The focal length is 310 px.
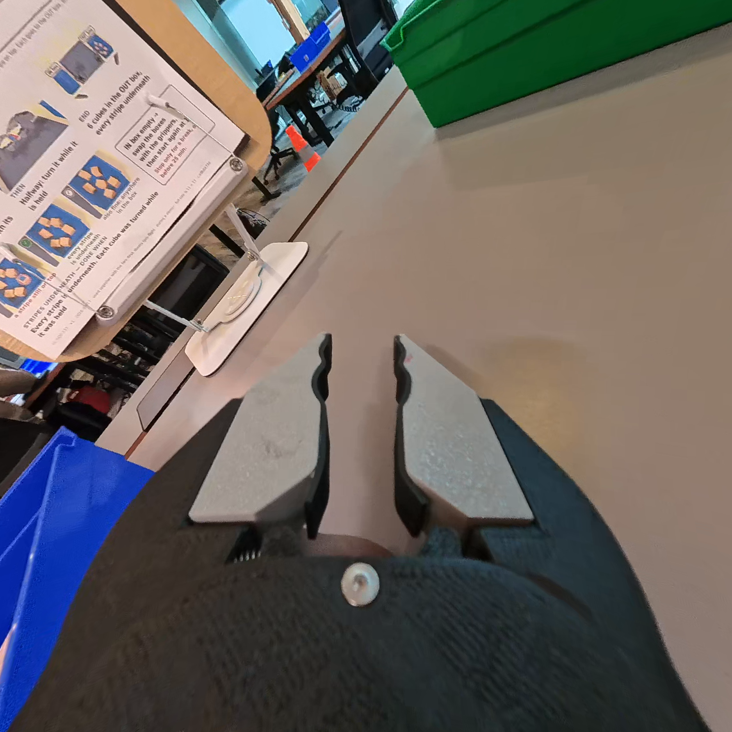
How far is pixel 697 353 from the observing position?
127 millimetres

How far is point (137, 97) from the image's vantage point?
11.36 inches

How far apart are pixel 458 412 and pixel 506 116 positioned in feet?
1.166

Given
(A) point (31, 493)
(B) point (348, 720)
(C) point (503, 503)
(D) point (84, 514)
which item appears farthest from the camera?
(A) point (31, 493)

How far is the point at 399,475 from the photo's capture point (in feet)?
0.240

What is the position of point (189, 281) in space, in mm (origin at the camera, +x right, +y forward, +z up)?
(-989, 1765, 475)

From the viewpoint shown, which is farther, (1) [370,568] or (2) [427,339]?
(2) [427,339]

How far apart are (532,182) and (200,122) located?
31.3 centimetres

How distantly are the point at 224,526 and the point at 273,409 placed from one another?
0.033 metres

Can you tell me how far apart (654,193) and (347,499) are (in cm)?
24.5

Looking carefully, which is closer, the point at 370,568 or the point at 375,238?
the point at 370,568

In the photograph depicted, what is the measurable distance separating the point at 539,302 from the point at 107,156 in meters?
0.383

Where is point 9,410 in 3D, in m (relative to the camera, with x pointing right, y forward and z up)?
(-1.761, 1.555, -0.218)

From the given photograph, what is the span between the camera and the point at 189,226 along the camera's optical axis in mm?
306

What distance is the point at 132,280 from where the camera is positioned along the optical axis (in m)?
0.295

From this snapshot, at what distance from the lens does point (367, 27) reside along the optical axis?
2.313 m

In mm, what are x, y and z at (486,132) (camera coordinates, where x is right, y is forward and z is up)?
(121, 314, 233)

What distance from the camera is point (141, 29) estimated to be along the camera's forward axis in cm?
28.4

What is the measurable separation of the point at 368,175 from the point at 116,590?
495 millimetres

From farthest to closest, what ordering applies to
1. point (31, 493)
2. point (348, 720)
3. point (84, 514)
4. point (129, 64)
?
point (129, 64)
point (31, 493)
point (84, 514)
point (348, 720)

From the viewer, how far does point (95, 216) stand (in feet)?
0.944

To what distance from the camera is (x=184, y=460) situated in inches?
2.93

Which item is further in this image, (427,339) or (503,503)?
(427,339)
